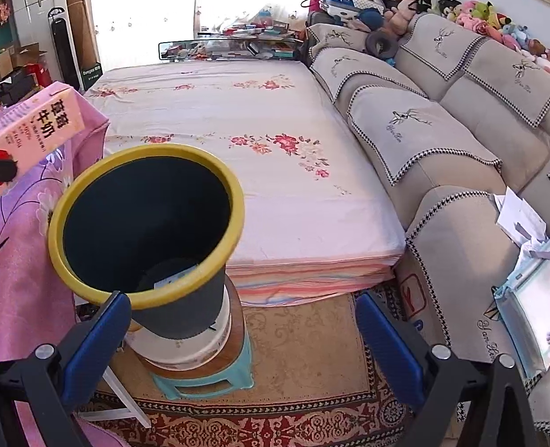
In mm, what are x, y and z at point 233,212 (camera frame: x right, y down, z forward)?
(-42, -12, 278)

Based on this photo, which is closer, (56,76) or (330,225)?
(330,225)

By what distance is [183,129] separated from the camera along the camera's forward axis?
1.222m

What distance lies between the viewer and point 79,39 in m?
1.596

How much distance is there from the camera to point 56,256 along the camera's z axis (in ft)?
0.709

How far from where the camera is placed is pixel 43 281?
0.653 feet

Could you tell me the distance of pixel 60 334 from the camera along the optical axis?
0.205m

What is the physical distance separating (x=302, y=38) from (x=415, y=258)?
221.7 centimetres

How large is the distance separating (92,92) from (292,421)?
90.31 inches

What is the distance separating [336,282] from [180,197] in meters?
0.679

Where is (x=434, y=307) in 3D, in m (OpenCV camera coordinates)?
(0.466, 0.238, 0.663)

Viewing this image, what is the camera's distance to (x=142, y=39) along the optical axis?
6.533 feet

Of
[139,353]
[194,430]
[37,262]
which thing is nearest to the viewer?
[37,262]

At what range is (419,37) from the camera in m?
1.374

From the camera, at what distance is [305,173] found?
1.075 metres

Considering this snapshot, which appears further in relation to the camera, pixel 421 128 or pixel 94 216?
pixel 421 128

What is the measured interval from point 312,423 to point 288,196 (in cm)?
77.1

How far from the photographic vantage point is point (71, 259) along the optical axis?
0.252 metres

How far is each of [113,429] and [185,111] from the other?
1.490 m

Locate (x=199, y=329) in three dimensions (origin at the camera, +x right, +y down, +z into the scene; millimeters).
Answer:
(-121, 175, 413)

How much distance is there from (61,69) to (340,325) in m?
2.726

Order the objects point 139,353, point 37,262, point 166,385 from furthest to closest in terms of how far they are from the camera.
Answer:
point 166,385
point 139,353
point 37,262

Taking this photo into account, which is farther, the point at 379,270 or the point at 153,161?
the point at 379,270
